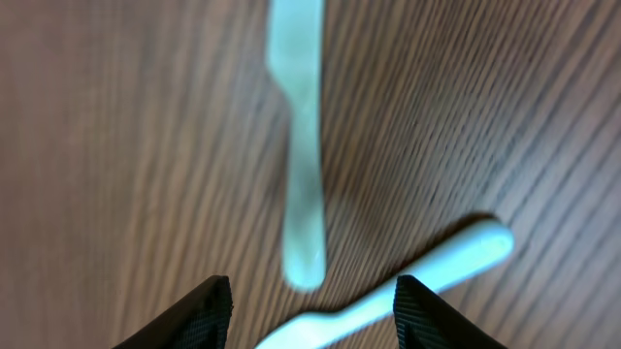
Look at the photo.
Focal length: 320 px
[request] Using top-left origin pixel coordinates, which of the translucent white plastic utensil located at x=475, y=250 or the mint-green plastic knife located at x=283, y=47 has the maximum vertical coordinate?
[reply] The translucent white plastic utensil.
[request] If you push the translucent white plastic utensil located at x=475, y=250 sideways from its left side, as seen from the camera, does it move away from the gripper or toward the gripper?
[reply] Away from the gripper.
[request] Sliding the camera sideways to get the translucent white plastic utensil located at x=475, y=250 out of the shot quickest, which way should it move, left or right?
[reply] Left.
